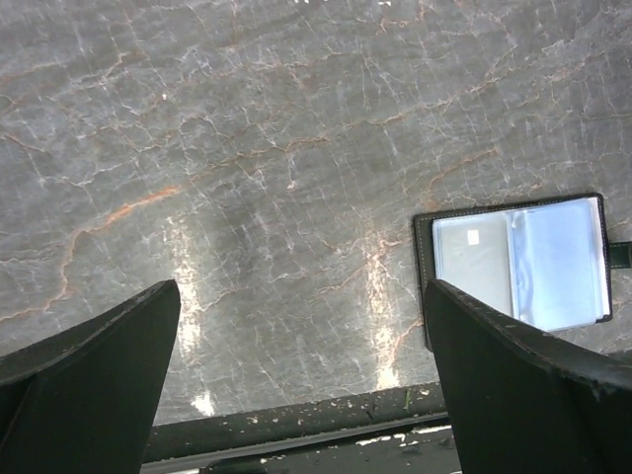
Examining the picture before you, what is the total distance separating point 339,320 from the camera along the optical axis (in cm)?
31.6

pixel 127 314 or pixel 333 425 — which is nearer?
pixel 127 314

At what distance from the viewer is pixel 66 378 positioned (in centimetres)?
7.8

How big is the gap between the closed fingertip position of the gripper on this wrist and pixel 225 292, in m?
0.17

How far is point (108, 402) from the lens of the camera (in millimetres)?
94

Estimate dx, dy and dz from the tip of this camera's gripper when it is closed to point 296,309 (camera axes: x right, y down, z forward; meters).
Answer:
(-0.009, 0.034, 0.162)

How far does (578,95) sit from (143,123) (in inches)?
12.98

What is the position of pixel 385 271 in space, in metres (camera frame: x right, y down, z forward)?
(0.051, 0.025, 0.320)

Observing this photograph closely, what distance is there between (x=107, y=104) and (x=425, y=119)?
22.6cm

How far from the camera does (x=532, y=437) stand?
0.08 metres

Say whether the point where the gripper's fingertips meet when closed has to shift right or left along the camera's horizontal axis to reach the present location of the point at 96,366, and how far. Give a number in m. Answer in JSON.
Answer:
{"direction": "left", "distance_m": 0.041}

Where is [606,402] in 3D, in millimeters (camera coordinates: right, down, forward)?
(41, 24, 61)

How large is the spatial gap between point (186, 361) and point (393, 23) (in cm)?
28.8

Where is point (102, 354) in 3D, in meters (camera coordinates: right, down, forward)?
(-0.046, 0.025, 0.091)

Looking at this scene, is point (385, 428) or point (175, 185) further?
point (385, 428)

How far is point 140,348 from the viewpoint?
0.367 ft

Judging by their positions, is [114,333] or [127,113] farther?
[127,113]

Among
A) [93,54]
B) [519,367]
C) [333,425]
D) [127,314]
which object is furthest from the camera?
[333,425]

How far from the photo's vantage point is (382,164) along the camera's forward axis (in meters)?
0.32

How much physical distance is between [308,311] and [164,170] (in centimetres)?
14.3

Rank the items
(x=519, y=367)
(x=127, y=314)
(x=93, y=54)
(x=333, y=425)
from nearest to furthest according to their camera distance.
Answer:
(x=519, y=367), (x=127, y=314), (x=93, y=54), (x=333, y=425)

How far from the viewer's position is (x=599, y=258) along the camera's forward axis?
33.7cm

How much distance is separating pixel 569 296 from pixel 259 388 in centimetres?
24.8

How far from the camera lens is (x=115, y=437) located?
97 millimetres

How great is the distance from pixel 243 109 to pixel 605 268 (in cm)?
30.5

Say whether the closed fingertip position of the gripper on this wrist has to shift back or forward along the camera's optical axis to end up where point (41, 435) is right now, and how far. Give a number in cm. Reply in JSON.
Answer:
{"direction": "back", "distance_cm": 7.9}

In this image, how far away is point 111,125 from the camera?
28.8cm
